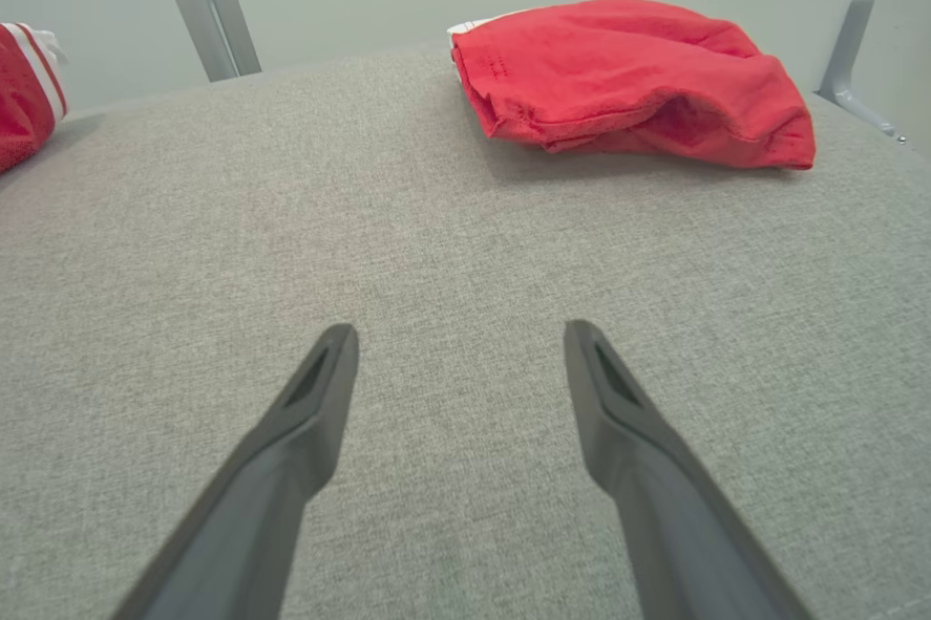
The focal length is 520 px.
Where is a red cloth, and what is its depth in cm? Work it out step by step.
Location: (630, 76)
Endpoints: (455, 63), (799, 92)
Size in the image = √((799 - 455)² + (92 - 63)²) = 345 px
Physical size ≈ 16.4 cm
Depth = focal length · physical size / size in the image = 520 · 16.4 / 345 = 24.7 cm
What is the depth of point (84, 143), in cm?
33.7
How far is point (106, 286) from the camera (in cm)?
22.5
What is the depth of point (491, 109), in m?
0.241
